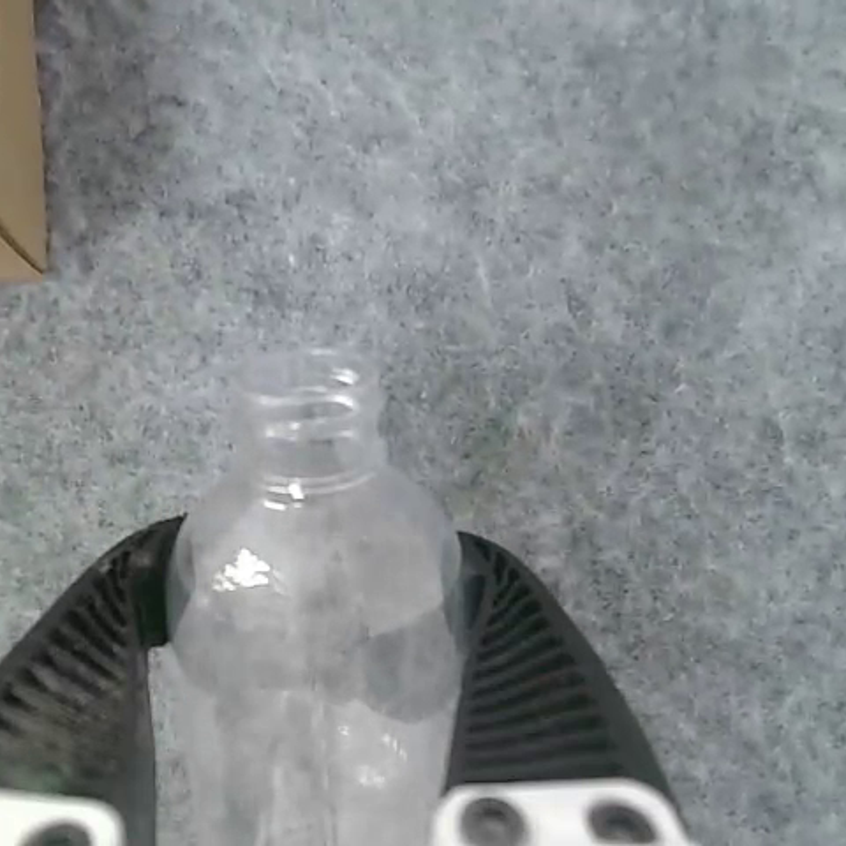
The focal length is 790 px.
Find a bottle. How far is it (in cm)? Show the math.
Location: (318, 626)
Opposite edges: (168, 597), (460, 597)
Size in the image = 460 - 168 = 292 px
Actual size ≈ 4.6 cm
Depth = focal length × actual size / size in the image = 790 × 4.6 / 292 = 12.4 cm
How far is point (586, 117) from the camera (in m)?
0.208
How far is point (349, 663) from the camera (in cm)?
12.7
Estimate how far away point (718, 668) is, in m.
0.195
